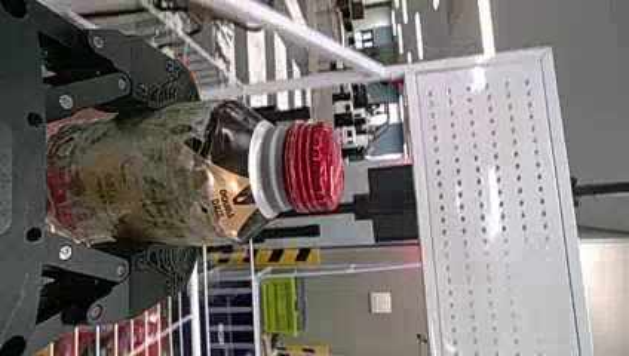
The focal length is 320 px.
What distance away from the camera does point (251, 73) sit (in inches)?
134.00

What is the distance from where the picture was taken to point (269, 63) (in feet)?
13.246

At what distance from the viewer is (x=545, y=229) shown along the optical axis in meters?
0.409

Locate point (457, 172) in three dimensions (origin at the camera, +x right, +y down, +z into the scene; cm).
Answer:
(19.3, -0.5, 43.3)

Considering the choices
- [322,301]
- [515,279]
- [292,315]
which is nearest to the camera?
[515,279]

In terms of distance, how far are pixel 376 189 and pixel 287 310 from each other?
908mm

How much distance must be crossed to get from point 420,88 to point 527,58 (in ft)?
0.467

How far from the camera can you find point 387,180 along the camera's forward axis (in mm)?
1411

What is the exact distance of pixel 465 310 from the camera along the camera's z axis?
417 millimetres

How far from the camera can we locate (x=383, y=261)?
6.625 feet

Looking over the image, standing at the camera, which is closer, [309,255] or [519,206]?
[519,206]

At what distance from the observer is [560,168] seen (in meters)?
0.407

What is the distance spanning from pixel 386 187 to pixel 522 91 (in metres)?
0.997

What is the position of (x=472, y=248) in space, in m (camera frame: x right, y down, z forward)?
(0.207, 0.094, 0.420)

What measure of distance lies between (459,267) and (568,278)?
0.132 m

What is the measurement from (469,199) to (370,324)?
5.962ft

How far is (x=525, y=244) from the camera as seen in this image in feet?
1.344

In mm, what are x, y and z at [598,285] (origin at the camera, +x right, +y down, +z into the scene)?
(1598, 614, 1792)

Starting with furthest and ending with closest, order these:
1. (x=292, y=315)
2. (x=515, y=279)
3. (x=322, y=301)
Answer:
(x=322, y=301), (x=292, y=315), (x=515, y=279)

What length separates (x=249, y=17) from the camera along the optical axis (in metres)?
0.294

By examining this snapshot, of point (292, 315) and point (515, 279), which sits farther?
point (292, 315)

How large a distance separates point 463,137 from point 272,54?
4.168 meters
